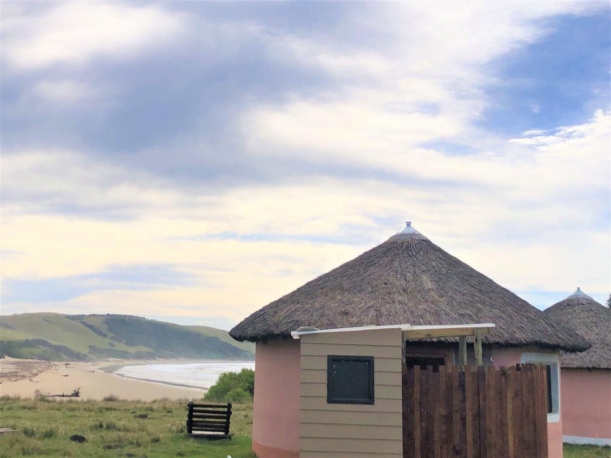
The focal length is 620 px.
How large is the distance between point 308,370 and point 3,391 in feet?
128

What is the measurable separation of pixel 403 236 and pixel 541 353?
4.27m

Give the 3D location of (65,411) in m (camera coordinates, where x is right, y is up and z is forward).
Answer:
(-9.07, -6.89, 23.34)

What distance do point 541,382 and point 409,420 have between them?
2320mm

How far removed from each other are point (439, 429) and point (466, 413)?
0.47 meters

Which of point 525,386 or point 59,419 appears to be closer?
point 525,386

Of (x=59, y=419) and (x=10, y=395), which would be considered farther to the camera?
(x=10, y=395)

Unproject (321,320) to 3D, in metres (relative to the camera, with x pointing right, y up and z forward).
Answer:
(0.33, -1.82, 12.35)

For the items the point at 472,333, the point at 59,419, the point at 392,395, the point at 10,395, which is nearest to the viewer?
the point at 392,395

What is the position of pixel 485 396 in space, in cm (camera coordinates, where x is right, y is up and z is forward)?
(277, -258, 950)

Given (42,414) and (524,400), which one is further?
(42,414)

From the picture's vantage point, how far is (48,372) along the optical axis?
209 feet

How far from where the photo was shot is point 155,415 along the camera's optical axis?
74.9 feet

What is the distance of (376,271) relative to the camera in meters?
14.3

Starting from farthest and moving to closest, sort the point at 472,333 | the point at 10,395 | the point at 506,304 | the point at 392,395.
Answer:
1. the point at 10,395
2. the point at 506,304
3. the point at 472,333
4. the point at 392,395

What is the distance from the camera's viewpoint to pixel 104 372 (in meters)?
69.0

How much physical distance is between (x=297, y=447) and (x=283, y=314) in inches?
108

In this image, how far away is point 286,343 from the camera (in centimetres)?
1308

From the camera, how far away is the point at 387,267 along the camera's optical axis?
14.3m

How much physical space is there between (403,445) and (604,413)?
12826mm

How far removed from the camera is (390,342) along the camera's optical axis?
9227 mm

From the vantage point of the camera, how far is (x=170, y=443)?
51.6 ft

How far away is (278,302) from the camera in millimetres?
15055
